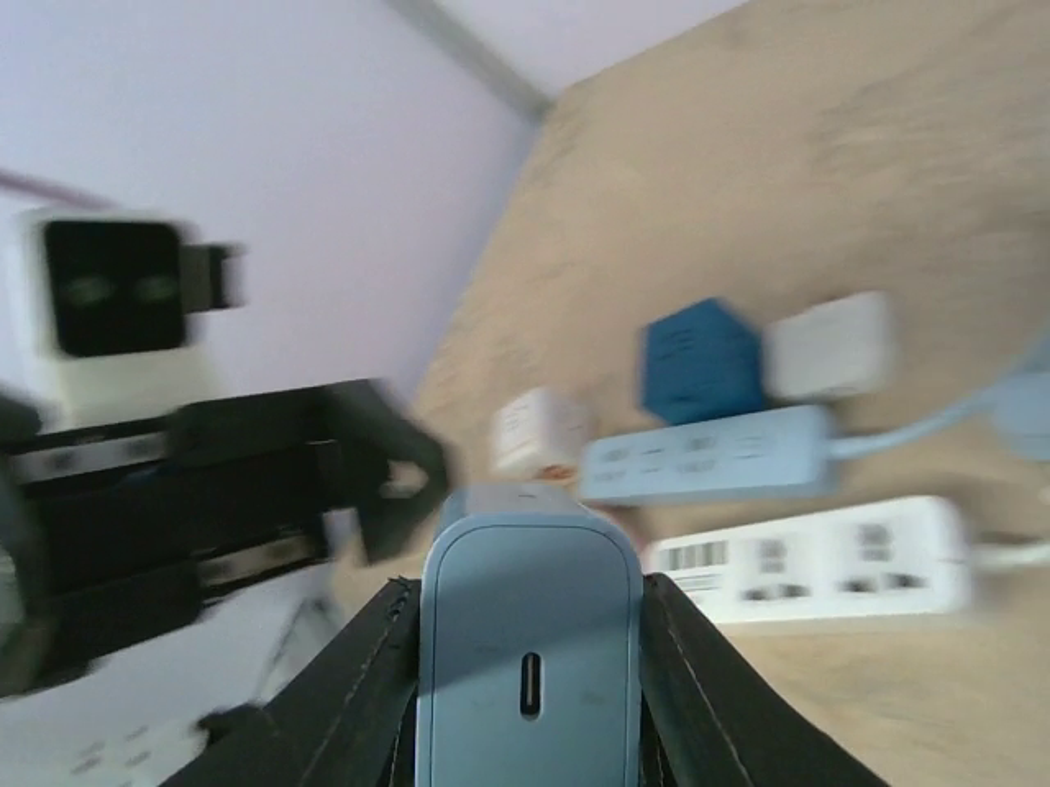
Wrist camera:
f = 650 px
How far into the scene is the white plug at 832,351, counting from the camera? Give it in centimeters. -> 35.1 cm
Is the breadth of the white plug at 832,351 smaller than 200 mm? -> yes
